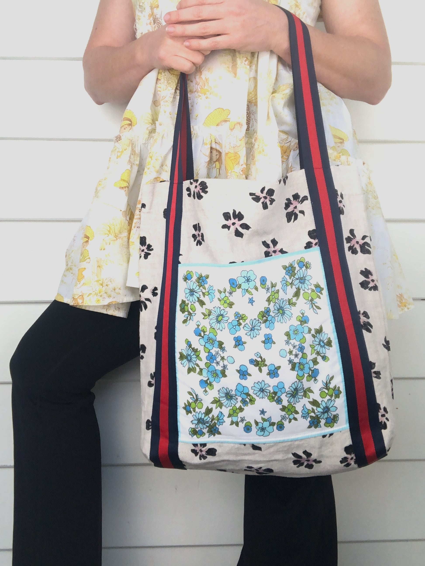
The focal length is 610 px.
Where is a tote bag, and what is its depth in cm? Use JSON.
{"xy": [261, 312], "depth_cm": 87.7}
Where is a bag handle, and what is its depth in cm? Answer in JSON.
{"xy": [301, 105], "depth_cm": 92.5}
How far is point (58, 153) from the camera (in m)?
1.295
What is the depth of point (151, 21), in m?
1.058
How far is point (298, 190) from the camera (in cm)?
89.5
